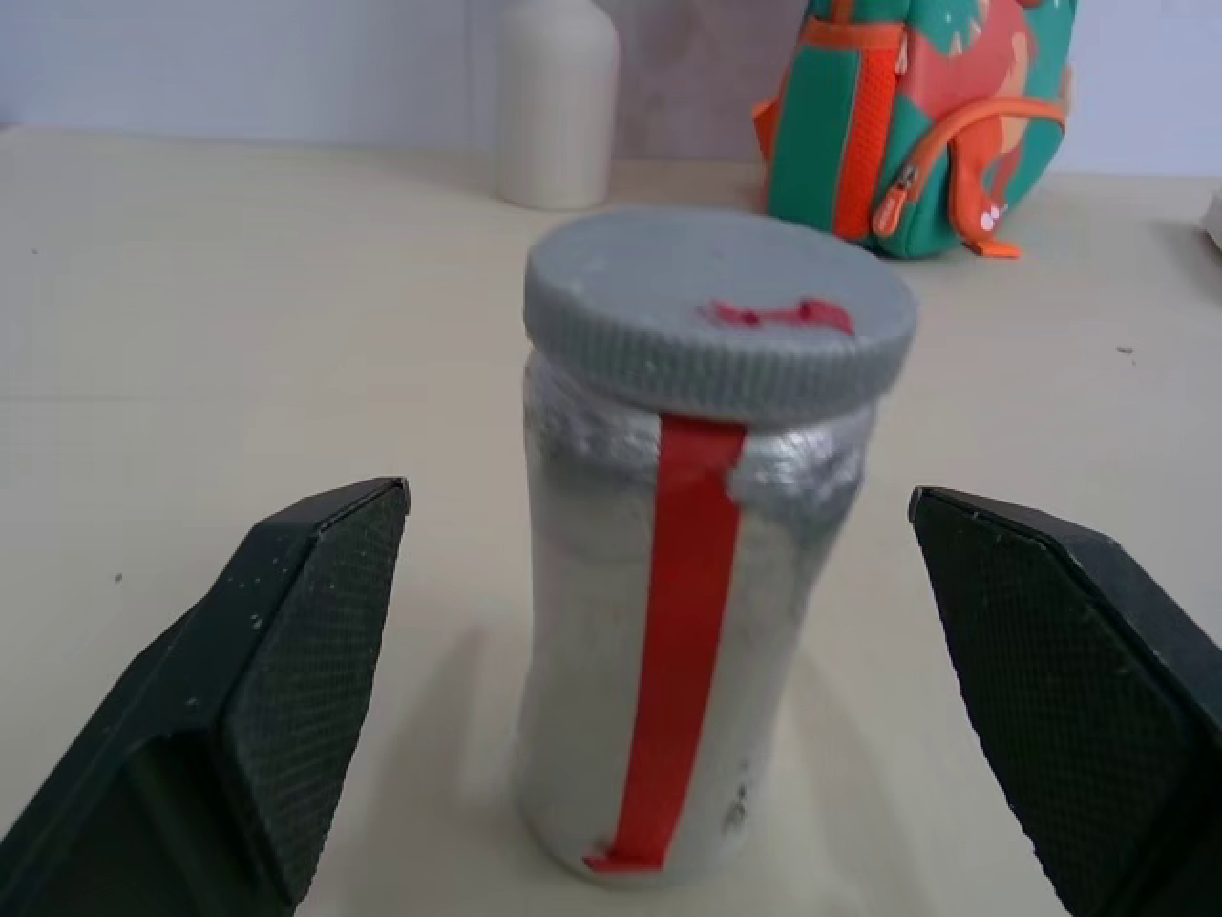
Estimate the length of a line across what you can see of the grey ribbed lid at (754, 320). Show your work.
Physical size ≈ 4.0 cm
Edges: (525, 282), (907, 346)
Size in pixels = √((907 − 525)² + (346 − 282)²) = 387 px
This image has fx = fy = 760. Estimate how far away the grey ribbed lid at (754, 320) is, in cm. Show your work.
Depth = focal length × physical size / size in pixels = 760 × 4.0 / 387 = 7.9 cm
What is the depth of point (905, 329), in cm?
7.6
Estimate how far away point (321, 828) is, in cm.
7.4
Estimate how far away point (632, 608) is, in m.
0.089
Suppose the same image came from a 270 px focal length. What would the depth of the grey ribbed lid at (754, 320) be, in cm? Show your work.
Depth = focal length × physical size / size in pixels = 270 × 4.0 / 387 = 2.8 cm
